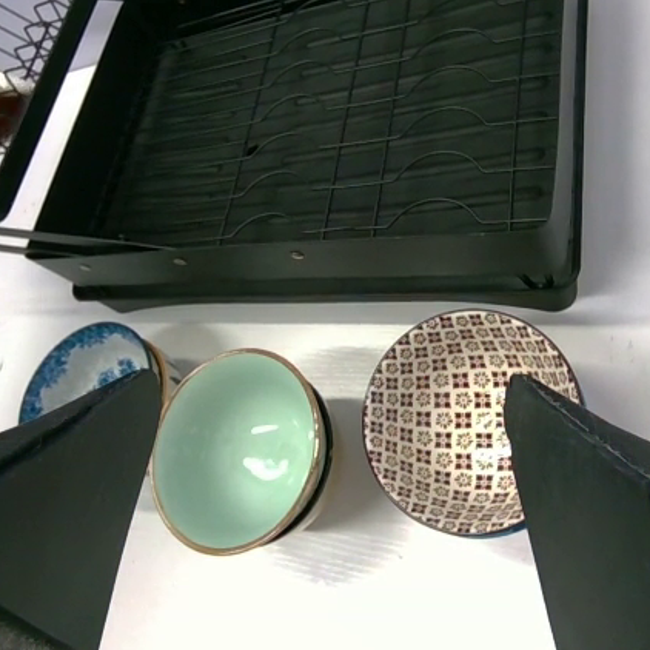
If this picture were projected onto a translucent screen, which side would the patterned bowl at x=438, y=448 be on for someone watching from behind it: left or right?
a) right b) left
b
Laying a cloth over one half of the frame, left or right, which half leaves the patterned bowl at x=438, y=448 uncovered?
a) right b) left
b
